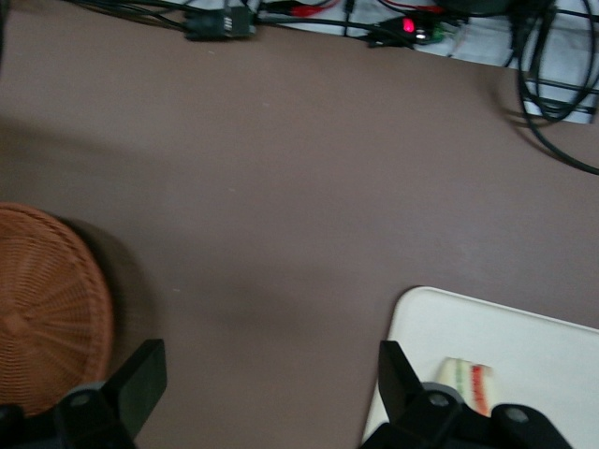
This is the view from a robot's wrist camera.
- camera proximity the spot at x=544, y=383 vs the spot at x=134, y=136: the spot at x=544, y=383
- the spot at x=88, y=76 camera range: 48 centimetres
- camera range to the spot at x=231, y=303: 44 centimetres
